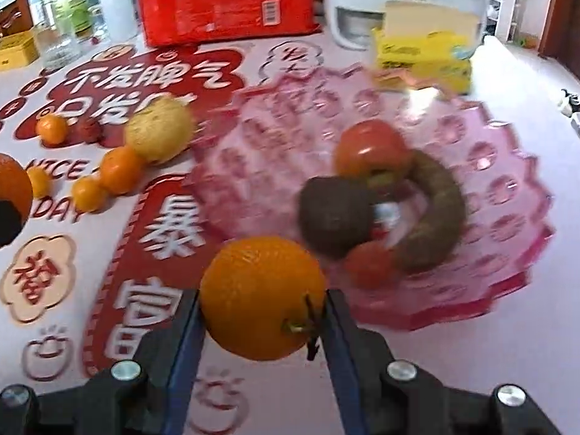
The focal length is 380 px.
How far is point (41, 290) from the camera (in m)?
0.273
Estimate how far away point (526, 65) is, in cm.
214.0
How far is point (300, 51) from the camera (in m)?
0.548
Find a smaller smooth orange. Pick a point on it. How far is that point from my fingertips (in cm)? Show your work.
Where the fingertips would meet: pixel (264, 304), depth ≈ 12.9 cm
Smaller smooth orange: pixel (264, 297), depth ≈ 10.0 cm
Ahead = object depth - fingertip depth = 10.0 - 12.9 = -2.9 cm
Right of the fingertips ≈ 0.0 cm
Down from the fingertips ≈ -1.0 cm
Straight-line distance = sqrt(ahead^2 + right^2 + down^2) = sqrt((-2.9)^2 + 0.0^2 + (-1.0)^2) = 3.1 cm
